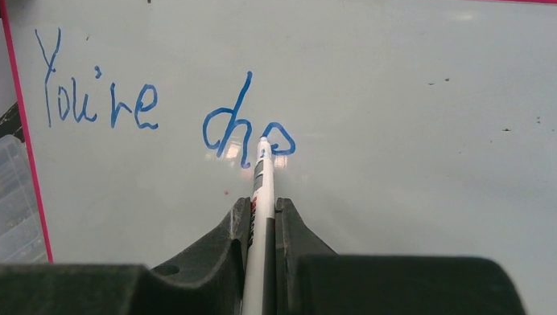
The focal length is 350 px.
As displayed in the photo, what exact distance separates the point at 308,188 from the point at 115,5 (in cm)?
16.6

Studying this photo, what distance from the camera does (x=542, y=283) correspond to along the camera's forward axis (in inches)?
6.38

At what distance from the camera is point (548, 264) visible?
0.159 metres

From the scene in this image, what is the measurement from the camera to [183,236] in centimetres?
25.1

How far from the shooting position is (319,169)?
19.5 cm

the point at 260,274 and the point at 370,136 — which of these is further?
the point at 370,136

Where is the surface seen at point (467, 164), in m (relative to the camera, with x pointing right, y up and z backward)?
(0.088, -0.003, -0.162)

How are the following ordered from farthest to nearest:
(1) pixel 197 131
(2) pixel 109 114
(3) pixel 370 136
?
(2) pixel 109 114, (1) pixel 197 131, (3) pixel 370 136

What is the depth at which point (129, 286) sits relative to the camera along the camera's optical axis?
0.116ft

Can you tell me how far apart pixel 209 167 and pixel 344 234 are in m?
0.094

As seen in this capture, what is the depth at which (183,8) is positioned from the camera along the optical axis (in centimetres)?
20.2

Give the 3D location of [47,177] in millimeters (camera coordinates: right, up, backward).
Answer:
(-200, -18, -301)

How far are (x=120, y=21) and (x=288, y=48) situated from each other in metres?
0.116

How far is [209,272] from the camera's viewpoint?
7.0 cm

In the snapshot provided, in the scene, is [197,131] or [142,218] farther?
[142,218]

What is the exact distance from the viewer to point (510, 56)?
144 millimetres

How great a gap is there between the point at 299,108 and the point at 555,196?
12.6cm

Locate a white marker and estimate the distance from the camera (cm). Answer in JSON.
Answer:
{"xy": [266, 170], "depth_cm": 16.6}
